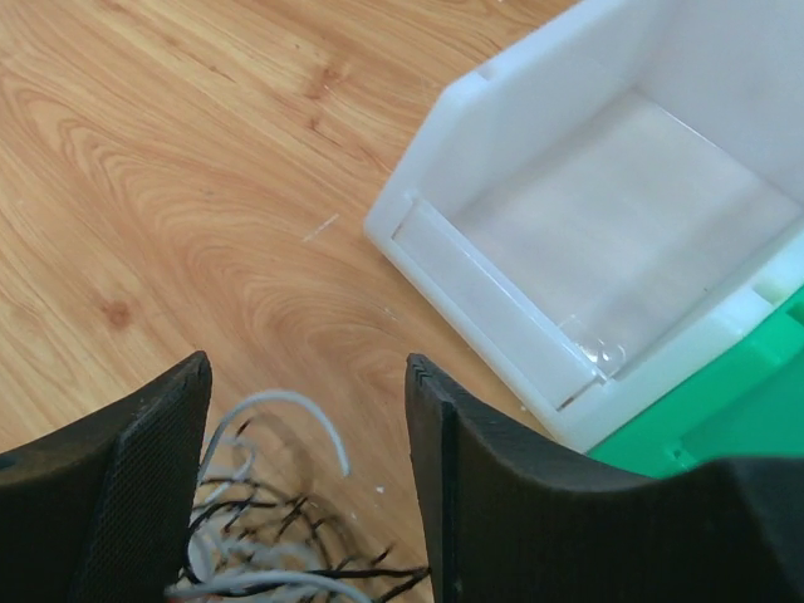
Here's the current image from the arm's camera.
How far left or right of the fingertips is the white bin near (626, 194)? It's 0.146 m to the right.
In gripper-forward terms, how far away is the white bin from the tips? Approximately 0.121 m.
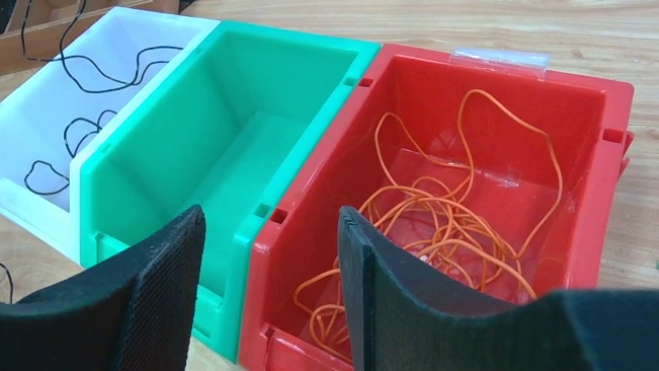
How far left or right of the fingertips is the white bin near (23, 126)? It's 0.191 m to the left.
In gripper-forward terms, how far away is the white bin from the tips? Approximately 0.145 m.
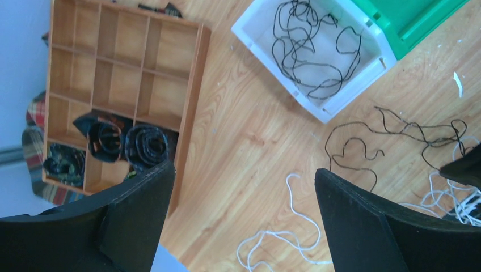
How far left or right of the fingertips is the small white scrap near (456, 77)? It's 0.275 m to the right.
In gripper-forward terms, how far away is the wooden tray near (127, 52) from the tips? Approximately 0.316 m.
